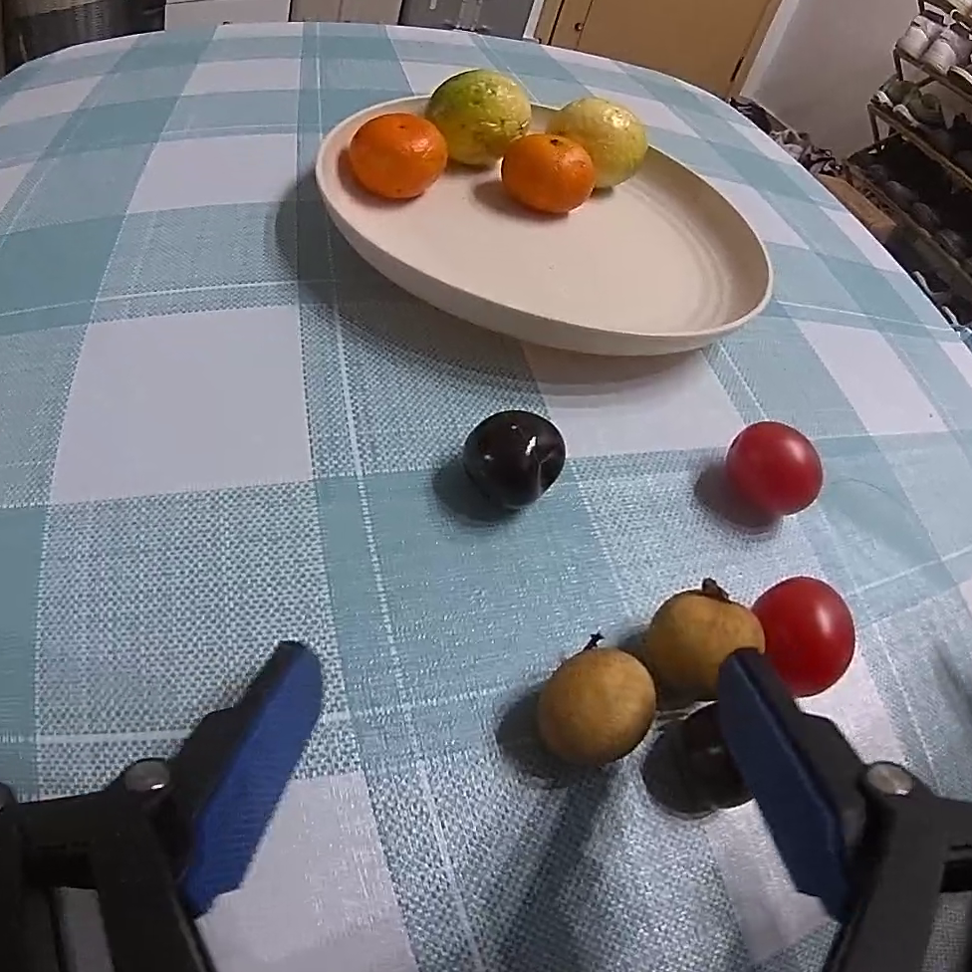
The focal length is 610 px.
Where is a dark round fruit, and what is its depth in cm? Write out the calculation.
Position in the image: (515, 453)
Edge pixels: (479, 490), (548, 420)
Size in the image = √((548 − 479)² + (490 − 420)²) = 98 px
Physical size ≈ 2.8 cm
Depth = focal length × physical size / size in the image = 610 × 2.8 / 98 = 17.4 cm
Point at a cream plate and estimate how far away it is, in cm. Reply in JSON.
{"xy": [653, 264], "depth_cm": 27.8}
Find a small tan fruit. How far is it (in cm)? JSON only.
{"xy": [598, 700], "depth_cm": 13.0}
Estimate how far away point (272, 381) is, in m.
0.19
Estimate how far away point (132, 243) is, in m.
0.21
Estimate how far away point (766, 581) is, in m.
0.19
